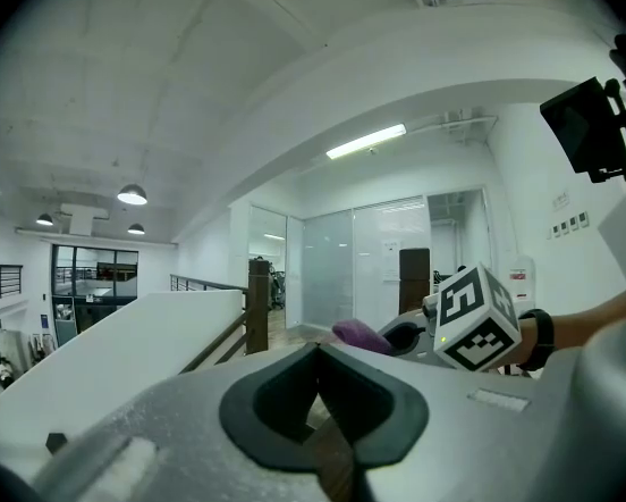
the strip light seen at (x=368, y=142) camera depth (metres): 2.1
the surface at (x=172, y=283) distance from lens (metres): 4.8
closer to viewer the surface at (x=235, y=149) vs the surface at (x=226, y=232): surface at (x=235, y=149)
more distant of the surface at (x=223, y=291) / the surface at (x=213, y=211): surface at (x=213, y=211)
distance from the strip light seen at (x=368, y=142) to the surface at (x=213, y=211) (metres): 2.5
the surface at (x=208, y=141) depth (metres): 2.6
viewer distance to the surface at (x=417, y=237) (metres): 2.3
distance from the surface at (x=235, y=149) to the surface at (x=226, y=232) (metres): 1.2
